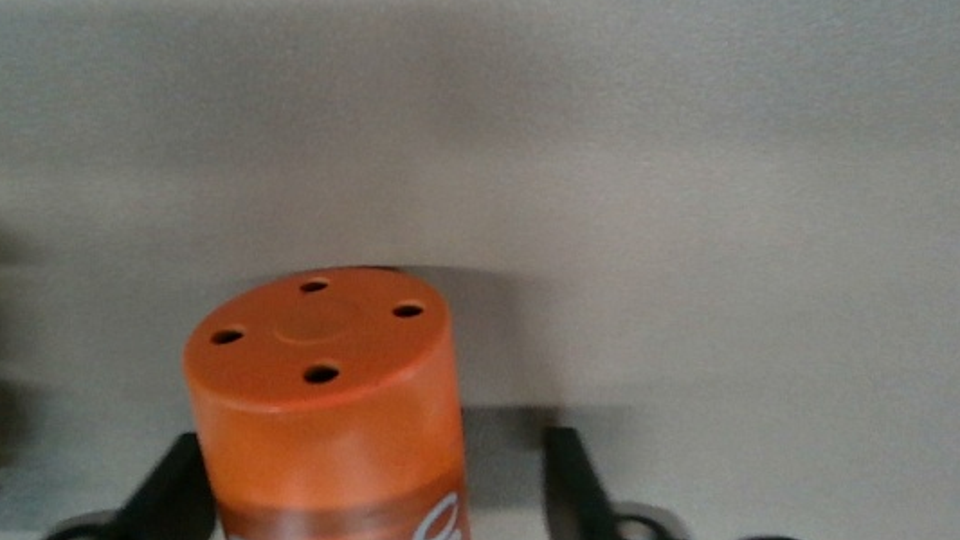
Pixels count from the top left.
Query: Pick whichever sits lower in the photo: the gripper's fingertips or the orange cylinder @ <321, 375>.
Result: In the photo, the gripper's fingertips appear lower than the orange cylinder @ <321, 375>.
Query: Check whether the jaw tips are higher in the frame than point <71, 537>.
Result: Yes.
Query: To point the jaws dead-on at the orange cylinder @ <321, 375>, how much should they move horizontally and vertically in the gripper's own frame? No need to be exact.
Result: 1cm left and 4cm up in the gripper's frame.
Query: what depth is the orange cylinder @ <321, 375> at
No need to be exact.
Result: It's roughly 11cm from the lens.
